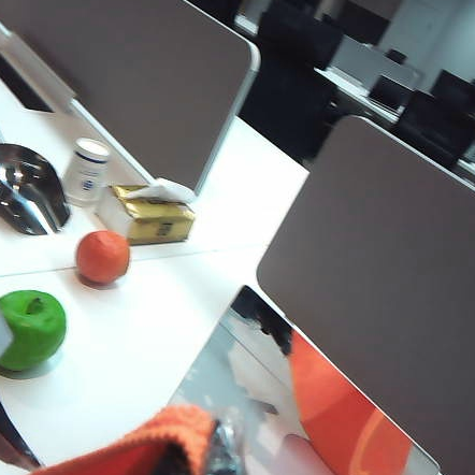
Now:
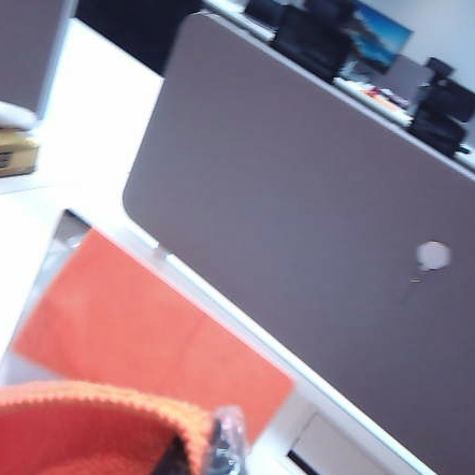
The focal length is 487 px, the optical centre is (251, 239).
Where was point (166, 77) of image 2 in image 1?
[312, 171]
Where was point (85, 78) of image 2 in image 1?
[227, 158]
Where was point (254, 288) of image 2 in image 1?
[377, 369]
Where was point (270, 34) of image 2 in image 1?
[393, 118]
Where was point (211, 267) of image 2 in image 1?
[336, 343]
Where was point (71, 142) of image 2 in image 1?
[215, 215]
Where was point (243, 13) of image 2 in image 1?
[367, 97]
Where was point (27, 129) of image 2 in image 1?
[186, 204]
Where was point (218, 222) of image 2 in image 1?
[347, 302]
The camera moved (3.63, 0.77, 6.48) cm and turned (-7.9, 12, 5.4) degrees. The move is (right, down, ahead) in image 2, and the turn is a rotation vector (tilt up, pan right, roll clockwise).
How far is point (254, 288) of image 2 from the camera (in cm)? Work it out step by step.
In image 1: (377, 369)
Lens distortion: small
Corrected for the turn = (377, 369) rotated by (7.9, -12, -5.4) degrees = (278, 289)
Disparity in x = 278 - 254 = 24 px
Pixels from centre = 278 - 251 = 27 px
Depth = (focal length * move right - pixels from centre * move ahead) / disparity = (487 * 3.63 - 27 * 6.48) / 24 = (1767.81 - 174.96) / 24 = 1592.85 / 24 = 66.4 cm
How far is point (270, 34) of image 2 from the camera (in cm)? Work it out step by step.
In image 1: (393, 118)
Lens distortion: small
Corrected for the turn = (393, 118) rotated by (7.9, -12, -5.4) degrees = (276, 41)
Disparity in y = 41 - 34 = 7 px, too small to triangulate
Depth ≈ 363.0 cm
